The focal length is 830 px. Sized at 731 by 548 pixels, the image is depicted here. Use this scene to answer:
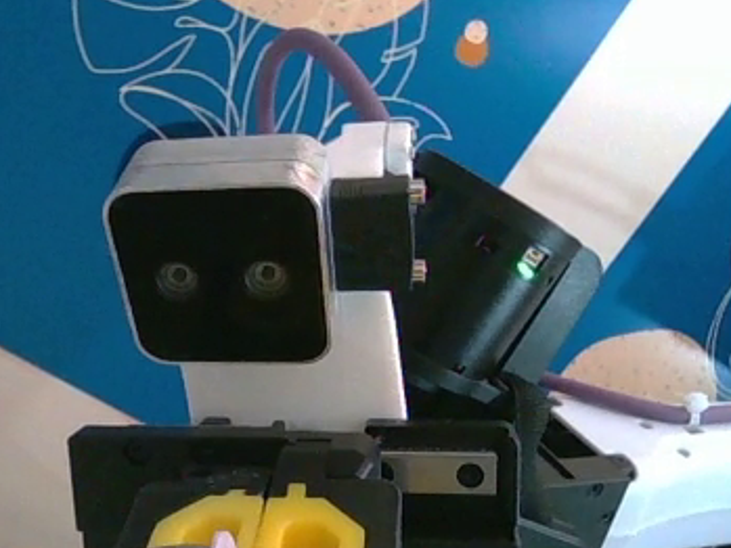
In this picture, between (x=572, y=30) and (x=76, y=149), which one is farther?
(x=572, y=30)

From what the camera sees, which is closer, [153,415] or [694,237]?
[153,415]

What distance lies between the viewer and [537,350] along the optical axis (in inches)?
10.58

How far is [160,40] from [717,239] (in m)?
0.494

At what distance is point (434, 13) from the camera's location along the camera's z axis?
64.8cm

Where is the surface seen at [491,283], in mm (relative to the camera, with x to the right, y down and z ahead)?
(36, 3, 245)

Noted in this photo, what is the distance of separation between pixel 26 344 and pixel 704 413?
0.496 metres

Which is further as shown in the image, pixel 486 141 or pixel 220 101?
pixel 486 141

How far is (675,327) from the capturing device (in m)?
0.765

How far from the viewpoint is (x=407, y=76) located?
2.149ft

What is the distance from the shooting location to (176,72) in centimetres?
61.4

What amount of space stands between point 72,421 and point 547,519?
1.608 feet

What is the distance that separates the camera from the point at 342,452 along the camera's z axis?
0.551 feet

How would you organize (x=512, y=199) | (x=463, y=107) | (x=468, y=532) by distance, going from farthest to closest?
(x=463, y=107) > (x=512, y=199) > (x=468, y=532)

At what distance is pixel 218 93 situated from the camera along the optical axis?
2.050ft

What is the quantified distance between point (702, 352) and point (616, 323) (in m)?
0.093

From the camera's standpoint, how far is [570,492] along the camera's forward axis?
288mm

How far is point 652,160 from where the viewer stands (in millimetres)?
718

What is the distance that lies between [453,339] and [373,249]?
0.283ft

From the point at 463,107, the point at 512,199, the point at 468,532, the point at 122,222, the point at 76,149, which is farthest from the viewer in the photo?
the point at 463,107

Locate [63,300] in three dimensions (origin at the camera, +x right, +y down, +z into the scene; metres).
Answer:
(-0.239, 0.020, 0.635)

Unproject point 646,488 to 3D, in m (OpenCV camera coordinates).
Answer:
(0.105, 0.081, 0.315)

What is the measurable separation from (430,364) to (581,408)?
12.9 cm
